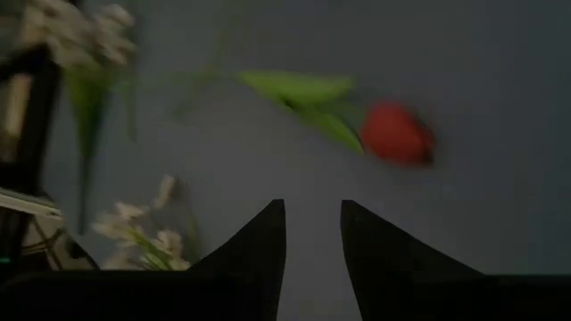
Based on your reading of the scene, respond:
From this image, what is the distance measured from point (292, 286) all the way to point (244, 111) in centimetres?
16.1

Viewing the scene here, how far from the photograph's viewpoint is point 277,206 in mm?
98

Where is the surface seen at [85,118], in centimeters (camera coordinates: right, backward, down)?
(-27.9, -39.4, -6.1)

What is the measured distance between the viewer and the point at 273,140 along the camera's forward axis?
253mm

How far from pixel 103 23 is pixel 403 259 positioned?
43.3 centimetres

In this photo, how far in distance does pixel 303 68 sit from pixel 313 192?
0.10m

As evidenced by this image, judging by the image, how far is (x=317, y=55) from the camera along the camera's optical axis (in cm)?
23.1

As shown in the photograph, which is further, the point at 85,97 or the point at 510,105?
the point at 85,97

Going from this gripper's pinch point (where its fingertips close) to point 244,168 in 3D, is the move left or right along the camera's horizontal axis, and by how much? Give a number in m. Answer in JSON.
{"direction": "left", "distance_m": 0.051}

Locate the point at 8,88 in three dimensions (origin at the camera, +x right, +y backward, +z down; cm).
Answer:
(-49.3, -50.7, -13.0)

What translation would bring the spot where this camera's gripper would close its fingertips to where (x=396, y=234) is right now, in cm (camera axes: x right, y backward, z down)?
(1.8, 3.4, 0.0)

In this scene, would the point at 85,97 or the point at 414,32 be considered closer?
the point at 414,32

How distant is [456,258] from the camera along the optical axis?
0.602 feet

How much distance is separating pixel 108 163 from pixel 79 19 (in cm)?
18.3

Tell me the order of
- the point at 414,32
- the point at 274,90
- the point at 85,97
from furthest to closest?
1. the point at 85,97
2. the point at 274,90
3. the point at 414,32

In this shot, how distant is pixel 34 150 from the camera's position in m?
0.48

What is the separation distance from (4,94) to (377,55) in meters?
0.65

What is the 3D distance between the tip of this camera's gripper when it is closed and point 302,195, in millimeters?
130

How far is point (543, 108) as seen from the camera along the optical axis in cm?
16.1

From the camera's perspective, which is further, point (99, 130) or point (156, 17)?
point (99, 130)

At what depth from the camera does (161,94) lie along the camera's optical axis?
1.075 feet

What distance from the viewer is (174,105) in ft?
1.04

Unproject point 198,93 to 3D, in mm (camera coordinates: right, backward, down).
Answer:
(-92, -298, -71)

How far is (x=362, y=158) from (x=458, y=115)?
0.07 meters

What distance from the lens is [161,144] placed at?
1.079ft

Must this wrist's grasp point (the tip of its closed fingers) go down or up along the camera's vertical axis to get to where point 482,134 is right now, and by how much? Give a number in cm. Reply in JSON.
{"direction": "up", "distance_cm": 3.6}

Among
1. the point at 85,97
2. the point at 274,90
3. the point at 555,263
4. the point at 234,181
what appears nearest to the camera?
the point at 555,263
